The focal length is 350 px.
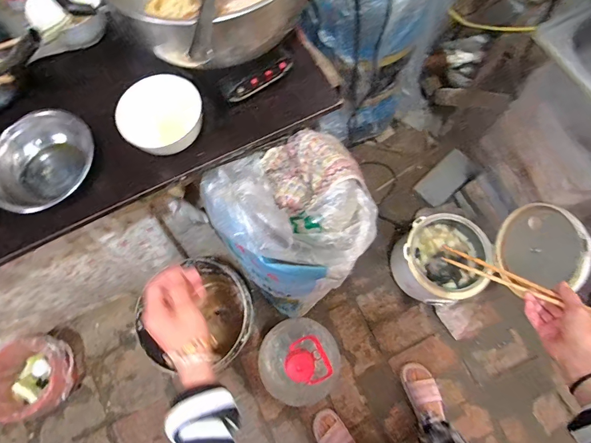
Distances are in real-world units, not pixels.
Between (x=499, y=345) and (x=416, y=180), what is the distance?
672 mm

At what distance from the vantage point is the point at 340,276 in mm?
653

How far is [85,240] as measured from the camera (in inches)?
30.94

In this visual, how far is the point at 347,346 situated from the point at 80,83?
1.098 meters

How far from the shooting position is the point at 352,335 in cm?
124.9

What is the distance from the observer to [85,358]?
119.2 centimetres

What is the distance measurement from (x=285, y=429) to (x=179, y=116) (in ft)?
3.465

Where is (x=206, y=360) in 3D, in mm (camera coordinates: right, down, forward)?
(-99, 154, 385)

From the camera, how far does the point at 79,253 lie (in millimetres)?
887

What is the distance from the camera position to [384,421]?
1.195m

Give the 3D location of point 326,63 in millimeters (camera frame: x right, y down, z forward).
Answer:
(65, -331, 737)

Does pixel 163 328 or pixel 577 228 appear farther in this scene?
pixel 577 228

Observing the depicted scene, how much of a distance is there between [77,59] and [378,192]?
43.19 inches

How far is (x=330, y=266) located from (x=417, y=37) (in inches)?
28.01

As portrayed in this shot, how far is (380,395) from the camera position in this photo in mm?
1214

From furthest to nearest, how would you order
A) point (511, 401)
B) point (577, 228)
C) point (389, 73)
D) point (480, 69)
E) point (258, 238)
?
1. point (480, 69)
2. point (511, 401)
3. point (389, 73)
4. point (577, 228)
5. point (258, 238)

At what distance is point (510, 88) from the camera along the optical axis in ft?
4.599

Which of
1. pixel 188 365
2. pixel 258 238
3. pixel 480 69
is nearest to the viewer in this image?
pixel 188 365

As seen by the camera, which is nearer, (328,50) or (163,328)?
(163,328)

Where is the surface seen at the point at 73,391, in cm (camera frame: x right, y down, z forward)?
(-73.3, 56.1, 113.5)

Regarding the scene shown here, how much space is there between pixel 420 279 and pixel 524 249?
0.291m

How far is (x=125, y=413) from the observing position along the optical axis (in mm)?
1169

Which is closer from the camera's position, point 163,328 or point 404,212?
point 163,328
